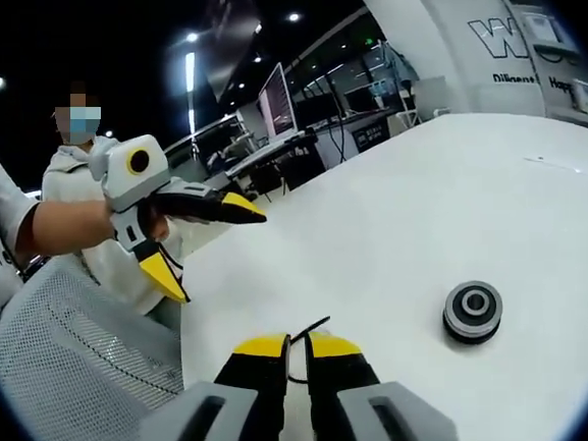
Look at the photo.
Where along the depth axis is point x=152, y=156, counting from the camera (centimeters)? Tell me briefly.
18.2 centimeters, roughly.
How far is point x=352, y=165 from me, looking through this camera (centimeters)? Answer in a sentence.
The depth is 51.7 centimeters.
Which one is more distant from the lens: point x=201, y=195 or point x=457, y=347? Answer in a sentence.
Point x=201, y=195 is the farther one.
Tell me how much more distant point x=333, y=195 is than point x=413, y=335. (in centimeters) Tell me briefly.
About 28.0 centimeters further away.
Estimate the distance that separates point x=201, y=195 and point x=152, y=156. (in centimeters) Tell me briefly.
Around 7.0 centimeters, point to point.
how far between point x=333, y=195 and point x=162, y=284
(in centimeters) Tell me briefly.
About 32.6 centimeters, straight-line.
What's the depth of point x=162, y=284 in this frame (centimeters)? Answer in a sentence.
It's about 12.6 centimeters away.
